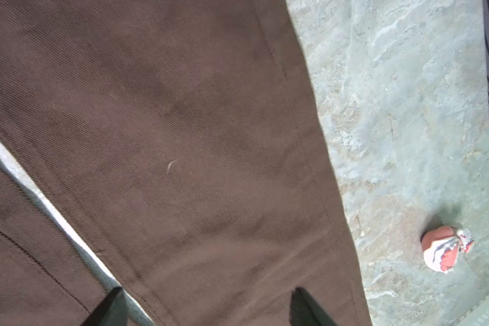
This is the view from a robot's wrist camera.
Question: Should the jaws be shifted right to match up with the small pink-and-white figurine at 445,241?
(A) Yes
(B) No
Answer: A

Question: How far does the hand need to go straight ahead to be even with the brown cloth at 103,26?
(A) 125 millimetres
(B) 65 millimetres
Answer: A

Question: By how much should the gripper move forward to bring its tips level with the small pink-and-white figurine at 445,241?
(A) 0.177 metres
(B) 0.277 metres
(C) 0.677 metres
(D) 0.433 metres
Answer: A

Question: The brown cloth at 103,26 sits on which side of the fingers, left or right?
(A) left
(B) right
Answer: A

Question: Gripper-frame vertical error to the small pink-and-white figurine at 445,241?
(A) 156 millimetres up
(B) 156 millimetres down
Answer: B

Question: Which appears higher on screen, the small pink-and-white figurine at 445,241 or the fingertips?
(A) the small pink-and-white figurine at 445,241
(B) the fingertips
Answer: A

